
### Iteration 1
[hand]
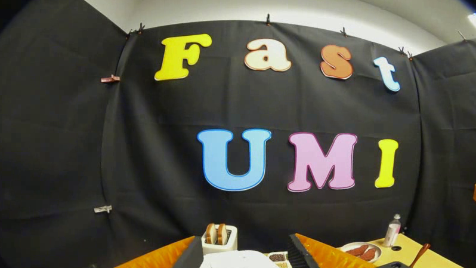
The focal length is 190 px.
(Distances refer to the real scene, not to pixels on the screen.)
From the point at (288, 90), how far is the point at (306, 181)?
roughly 497 mm
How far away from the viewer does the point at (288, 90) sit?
About 884 mm.
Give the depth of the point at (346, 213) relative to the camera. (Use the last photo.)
720 mm from the camera.

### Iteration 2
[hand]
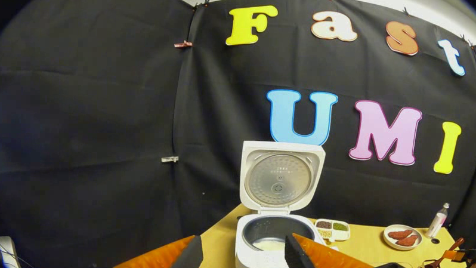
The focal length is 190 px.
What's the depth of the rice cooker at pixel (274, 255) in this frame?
Its depth is about 311 mm.
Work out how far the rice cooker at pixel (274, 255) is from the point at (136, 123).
roughly 820 mm
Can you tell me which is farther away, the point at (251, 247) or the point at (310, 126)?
It's the point at (310, 126).

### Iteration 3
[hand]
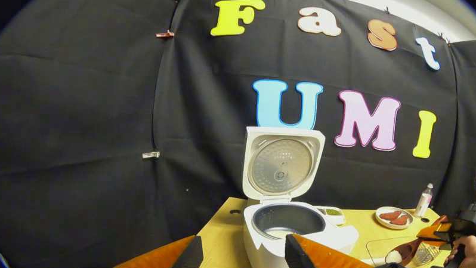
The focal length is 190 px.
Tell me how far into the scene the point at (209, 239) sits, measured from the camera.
Roughly 527 mm from the viewpoint.
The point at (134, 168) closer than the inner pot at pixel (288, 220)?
nope
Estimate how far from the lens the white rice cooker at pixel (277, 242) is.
I'd say 312 mm.
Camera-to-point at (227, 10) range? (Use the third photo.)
Estimated at 880 mm.

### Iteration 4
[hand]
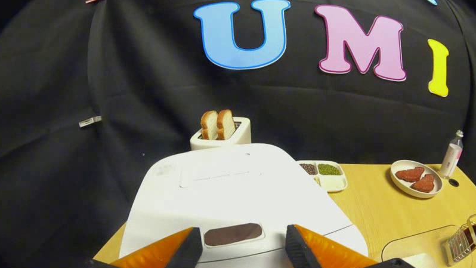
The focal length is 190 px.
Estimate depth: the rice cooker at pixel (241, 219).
Its depth is about 177 mm.
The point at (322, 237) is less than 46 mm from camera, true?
nope
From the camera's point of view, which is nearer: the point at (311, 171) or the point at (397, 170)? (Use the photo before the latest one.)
The point at (311, 171) is closer.
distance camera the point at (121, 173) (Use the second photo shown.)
The camera is 739 mm from the point at (121, 173).
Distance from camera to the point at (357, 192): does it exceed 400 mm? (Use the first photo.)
yep
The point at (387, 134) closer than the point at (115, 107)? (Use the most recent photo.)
yep
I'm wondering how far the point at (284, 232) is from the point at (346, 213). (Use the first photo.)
They're about 320 mm apart.
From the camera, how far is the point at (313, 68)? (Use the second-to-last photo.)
It's about 832 mm away.
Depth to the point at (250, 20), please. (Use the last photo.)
Somewhere near 527 mm.
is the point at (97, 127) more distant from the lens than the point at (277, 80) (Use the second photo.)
nope
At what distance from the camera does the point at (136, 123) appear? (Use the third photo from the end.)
About 812 mm.
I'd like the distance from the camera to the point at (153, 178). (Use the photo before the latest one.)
About 914 mm from the camera.
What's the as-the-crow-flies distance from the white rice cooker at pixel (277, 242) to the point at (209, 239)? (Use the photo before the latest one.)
Close to 311 mm.
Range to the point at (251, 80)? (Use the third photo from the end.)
It's about 911 mm away.
